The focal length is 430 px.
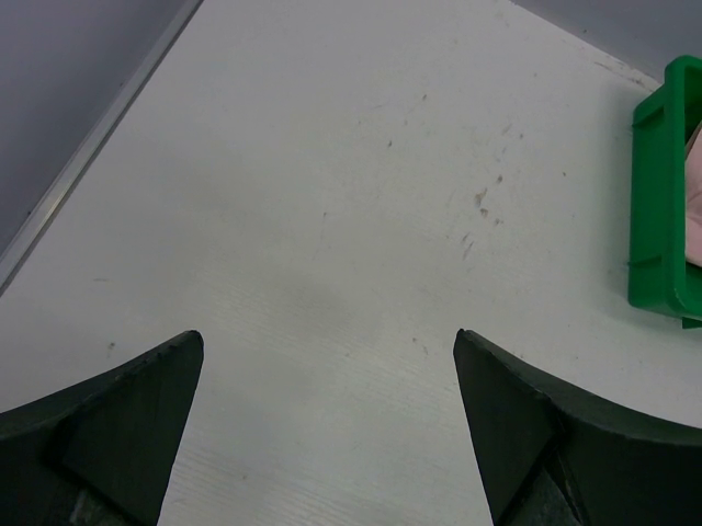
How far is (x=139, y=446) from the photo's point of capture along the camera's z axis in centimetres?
10.2

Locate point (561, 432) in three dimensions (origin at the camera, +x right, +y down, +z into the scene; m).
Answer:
(0.037, 0.030, 0.078)

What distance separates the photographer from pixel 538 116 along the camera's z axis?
16.50 inches

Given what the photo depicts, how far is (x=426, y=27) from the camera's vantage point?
0.419m

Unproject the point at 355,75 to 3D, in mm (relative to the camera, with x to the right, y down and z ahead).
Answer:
(-2, -175, 390)

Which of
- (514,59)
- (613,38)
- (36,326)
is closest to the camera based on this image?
(36,326)

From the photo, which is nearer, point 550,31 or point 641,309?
point 641,309

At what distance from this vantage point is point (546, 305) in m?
0.372

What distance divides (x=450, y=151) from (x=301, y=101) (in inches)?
5.54

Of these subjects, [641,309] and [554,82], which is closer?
[641,309]

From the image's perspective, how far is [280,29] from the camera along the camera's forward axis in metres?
0.386

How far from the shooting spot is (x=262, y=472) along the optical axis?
0.298 meters

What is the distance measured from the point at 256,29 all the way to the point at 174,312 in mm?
261

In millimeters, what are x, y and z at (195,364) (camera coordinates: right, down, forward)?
(-54, 33, 142)

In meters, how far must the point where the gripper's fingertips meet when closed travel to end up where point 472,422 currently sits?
0.052

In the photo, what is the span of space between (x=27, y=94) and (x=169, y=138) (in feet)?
0.309

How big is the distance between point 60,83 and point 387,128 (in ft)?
0.854

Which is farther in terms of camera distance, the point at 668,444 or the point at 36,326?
the point at 36,326

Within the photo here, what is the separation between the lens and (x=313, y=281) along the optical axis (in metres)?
0.337

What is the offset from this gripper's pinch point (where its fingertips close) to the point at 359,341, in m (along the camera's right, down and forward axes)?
(0.009, 0.034, 0.184)

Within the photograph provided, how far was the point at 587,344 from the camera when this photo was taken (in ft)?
1.218

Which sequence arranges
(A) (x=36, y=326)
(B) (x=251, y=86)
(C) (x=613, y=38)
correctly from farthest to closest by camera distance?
(C) (x=613, y=38)
(B) (x=251, y=86)
(A) (x=36, y=326)

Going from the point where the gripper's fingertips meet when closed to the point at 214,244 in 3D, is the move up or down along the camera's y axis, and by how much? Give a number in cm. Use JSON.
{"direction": "up", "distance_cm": 4.1}

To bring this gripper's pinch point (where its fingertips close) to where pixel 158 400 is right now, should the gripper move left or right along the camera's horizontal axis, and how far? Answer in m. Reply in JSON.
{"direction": "left", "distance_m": 0.045}

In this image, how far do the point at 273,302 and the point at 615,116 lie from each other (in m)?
0.395

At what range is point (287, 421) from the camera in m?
0.309

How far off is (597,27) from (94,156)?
0.521m
